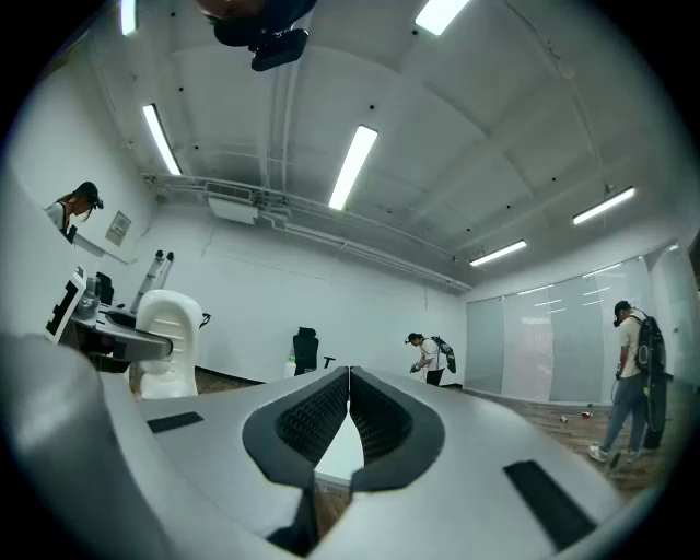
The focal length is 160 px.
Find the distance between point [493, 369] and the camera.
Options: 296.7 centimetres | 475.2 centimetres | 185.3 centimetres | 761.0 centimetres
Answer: 296.7 centimetres
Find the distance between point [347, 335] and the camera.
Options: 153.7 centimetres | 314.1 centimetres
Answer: 314.1 centimetres
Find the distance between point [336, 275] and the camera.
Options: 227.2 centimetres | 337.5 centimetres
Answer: 337.5 centimetres
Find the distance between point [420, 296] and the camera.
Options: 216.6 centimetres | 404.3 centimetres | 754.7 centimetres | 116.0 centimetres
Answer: 404.3 centimetres
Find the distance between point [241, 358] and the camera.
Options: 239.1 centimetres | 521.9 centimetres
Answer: 239.1 centimetres
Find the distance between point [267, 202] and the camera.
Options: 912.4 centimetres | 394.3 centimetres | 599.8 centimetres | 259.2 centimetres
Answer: 259.2 centimetres
